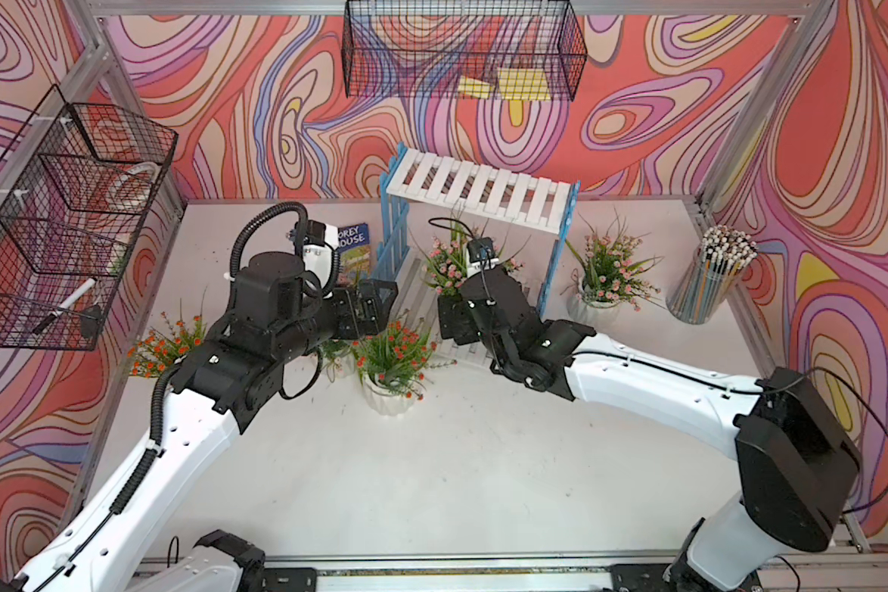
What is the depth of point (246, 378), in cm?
51.5
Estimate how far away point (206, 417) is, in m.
0.487
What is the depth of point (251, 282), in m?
0.537
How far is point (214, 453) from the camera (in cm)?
49.4
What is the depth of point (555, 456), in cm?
87.2
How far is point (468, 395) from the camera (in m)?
0.937
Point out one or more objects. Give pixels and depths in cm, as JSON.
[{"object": "pencil holder cup with pencils", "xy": [718, 255], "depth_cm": 90.3}]
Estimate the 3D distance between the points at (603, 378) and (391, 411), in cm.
42.7
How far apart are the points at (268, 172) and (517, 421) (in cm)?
73.3
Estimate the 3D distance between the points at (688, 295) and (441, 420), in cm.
49.8
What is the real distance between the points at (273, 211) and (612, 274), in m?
0.607
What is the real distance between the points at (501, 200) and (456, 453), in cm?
40.5
